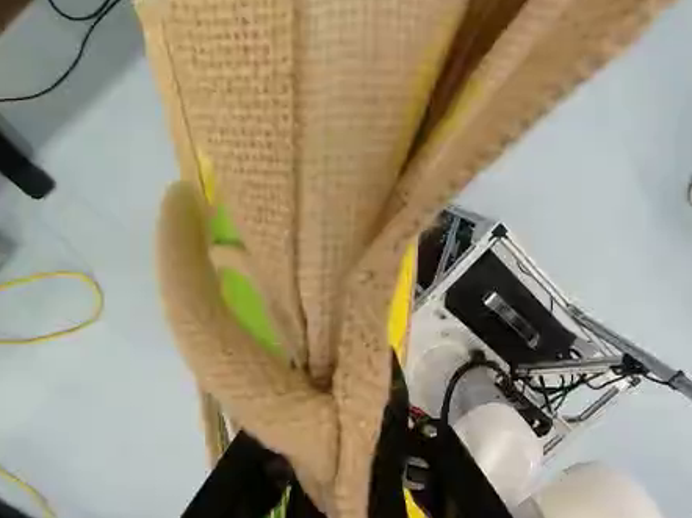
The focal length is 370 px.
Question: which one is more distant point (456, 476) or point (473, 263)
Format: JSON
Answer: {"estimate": "point (473, 263)"}

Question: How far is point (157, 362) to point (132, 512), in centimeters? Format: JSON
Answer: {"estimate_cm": 67.7}

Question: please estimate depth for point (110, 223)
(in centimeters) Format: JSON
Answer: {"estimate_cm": 109.2}

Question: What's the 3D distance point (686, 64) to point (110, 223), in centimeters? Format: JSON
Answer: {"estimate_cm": 185.4}

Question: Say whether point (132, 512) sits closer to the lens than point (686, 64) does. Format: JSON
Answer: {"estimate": false}

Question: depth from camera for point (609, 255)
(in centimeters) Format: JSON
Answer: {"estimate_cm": 135.5}

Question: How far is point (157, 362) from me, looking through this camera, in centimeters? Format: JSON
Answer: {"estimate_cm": 123.4}

